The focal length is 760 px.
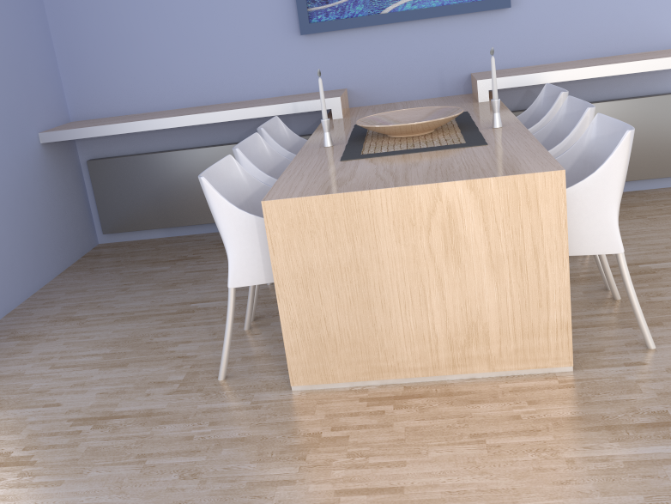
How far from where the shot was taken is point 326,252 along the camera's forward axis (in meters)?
2.61

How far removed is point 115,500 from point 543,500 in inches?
48.4

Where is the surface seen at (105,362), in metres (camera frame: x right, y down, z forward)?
(-0.98, 0.47, 3.25)

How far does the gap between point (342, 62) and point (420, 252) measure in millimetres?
2430

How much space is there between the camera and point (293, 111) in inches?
171

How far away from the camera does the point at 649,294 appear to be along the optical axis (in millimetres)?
3198

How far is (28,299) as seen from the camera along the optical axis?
13.9 ft

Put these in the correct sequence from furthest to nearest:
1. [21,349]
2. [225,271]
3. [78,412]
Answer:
[225,271] > [21,349] > [78,412]

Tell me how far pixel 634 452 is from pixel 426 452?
1.94 feet

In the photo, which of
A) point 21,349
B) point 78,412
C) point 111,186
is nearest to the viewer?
point 78,412

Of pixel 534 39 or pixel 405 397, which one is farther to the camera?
pixel 534 39

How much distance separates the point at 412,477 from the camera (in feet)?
7.16

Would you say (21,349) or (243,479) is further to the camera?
(21,349)

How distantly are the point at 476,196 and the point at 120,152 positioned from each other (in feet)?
10.4

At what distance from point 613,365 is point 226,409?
1372 mm

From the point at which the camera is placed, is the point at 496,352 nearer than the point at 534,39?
Yes

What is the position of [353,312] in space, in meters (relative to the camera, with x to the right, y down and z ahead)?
(0.06, 0.21, 2.67)

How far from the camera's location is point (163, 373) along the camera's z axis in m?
3.07

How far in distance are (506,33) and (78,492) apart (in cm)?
351

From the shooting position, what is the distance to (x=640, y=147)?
4600 millimetres

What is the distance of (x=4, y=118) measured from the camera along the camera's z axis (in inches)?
165

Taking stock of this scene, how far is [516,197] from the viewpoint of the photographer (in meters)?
2.49

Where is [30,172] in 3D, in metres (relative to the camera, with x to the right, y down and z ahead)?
(-1.77, -0.46, 4.41)
